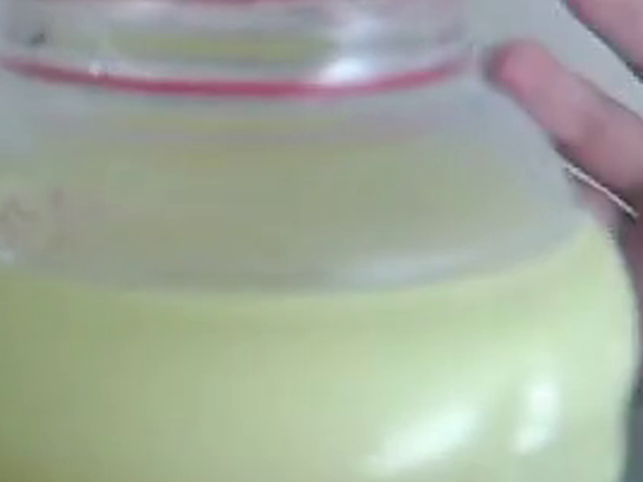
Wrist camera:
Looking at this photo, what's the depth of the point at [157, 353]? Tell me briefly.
The camera sees the point at [157, 353] at a depth of 7.1 centimetres.
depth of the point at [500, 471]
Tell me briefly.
The depth of the point at [500, 471] is 7.7 centimetres.
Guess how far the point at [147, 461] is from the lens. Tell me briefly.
Measured from the camera, the point at [147, 461] is 7.0 centimetres away.
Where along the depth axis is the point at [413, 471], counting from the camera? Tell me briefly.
The camera sees the point at [413, 471] at a depth of 7.3 centimetres.
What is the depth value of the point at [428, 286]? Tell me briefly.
The estimated depth of the point at [428, 286] from the camera is 7.7 centimetres.
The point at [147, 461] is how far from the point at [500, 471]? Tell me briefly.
From the point at [500, 471] to the point at [147, 461] it is 2.3 centimetres.
